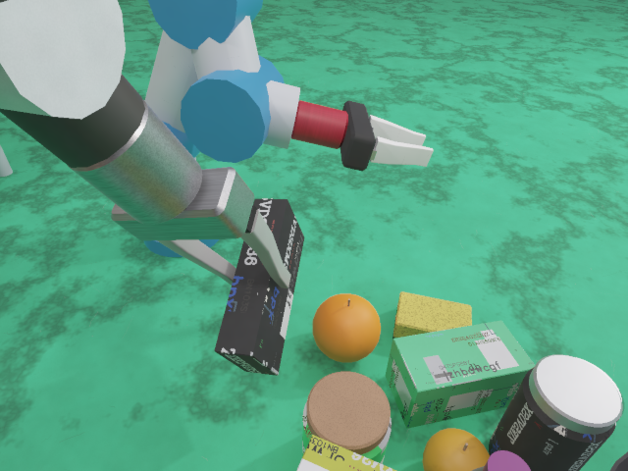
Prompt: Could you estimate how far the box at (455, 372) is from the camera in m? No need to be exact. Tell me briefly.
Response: The box at (455, 372) sits about 0.43 m away.

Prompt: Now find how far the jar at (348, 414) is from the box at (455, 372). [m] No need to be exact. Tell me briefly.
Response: approx 0.13 m

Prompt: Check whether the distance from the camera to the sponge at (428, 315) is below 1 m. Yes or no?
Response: yes

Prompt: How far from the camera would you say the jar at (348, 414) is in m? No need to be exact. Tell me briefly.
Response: Estimated at 0.37 m.

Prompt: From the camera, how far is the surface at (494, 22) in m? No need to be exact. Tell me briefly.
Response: That's 2.17 m.

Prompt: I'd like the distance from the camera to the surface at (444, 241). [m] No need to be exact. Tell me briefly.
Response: About 0.72 m from the camera.

